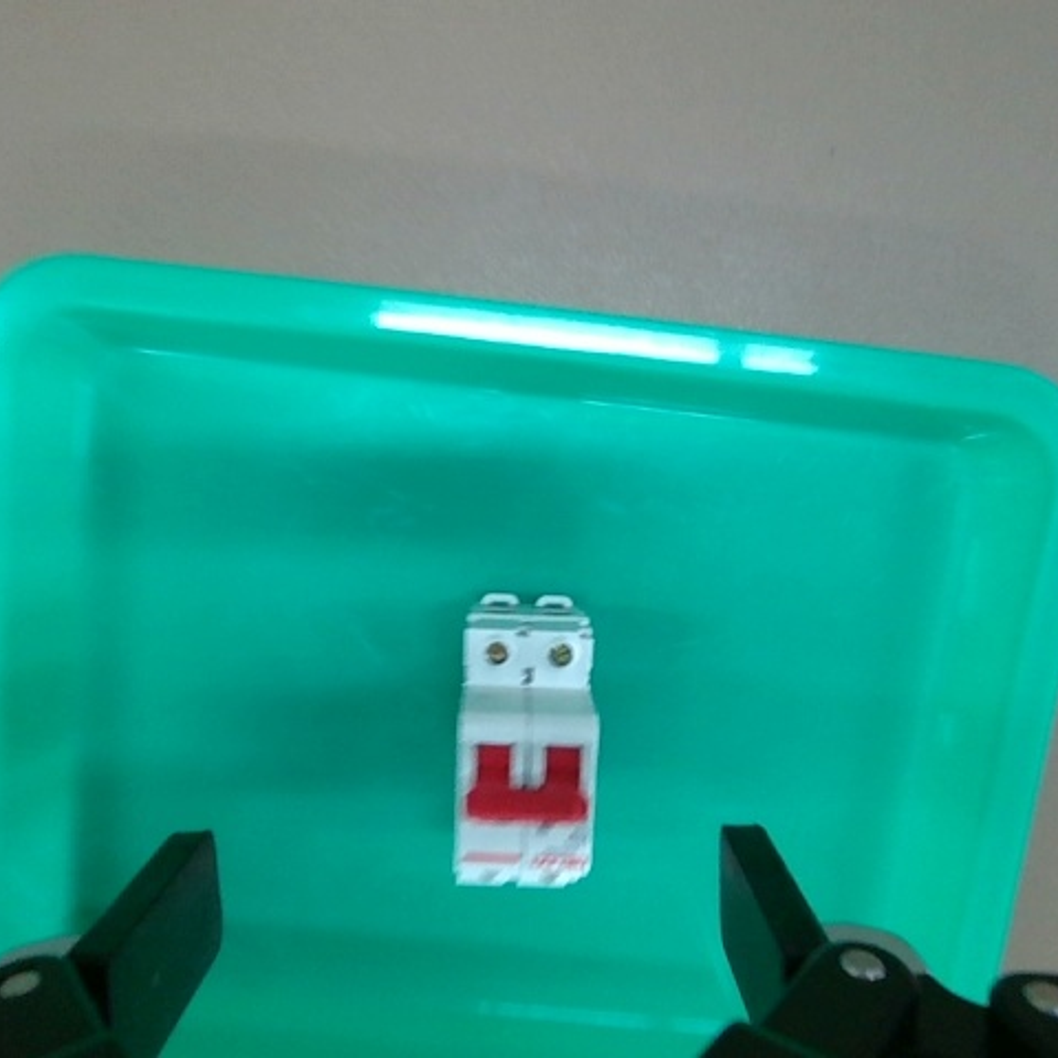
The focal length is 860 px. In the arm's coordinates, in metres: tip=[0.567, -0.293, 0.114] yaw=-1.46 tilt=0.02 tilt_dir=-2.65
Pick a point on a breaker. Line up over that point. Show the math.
Breaker: at (525, 772)
Spot straight below the gripper: (479, 737)
Error right in the image ≈ 0.012 m
Error up in the image ≈ -0.009 m
Image right, in the arm's axes = (cos(yaw), sin(yaw)) = (cos(-1.46), sin(-1.46)) = (0.111, -0.994)
Image up, in the arm's axes = (-sin(yaw), cos(yaw)) = (0.994, 0.111)
Move = error right · image right + error up · image up = 0.012 · (0.111, -0.994) + (-0.009) · (0.994, 0.111) = (-0.008, -0.013) m
Goal = tip + move = (0.567, -0.293) + (-0.008, -0.013) = (0.559, -0.306) m
Length of the move = √((-0.008)² + (-0.013)²) = 0.015 m
Lined up before the move (within 0.02 m)? 0.015 < 0.02, so yes
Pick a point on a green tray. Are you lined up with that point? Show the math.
Green tray: at (148, 554)
Spot straight below the gripper: (479, 737)
Error right in the image ≈ -0.107 m
Error up in the image ≈ 0.038 m
Image right, in the arm's axes = (cos(yaw), sin(yaw)) = (cos(-1.46), sin(-1.46)) = (0.111, -0.994)
Image up, in the arm's axes = (-sin(yaw), cos(yaw)) = (0.994, 0.111)
Move = error right · image right + error up · image up = -0.107 · (0.111, -0.994) + 0.038 · (0.994, 0.111) = (0.026, 0.111) m
Goal = tip + move = (0.567, -0.293) + (0.026, 0.111) = (0.593, -0.182) m
Length of the move = √(0.026² + 0.111²) = 0.114 m
Lined up (within 0.02 m)? 0.114 ≥ 0.02, so no
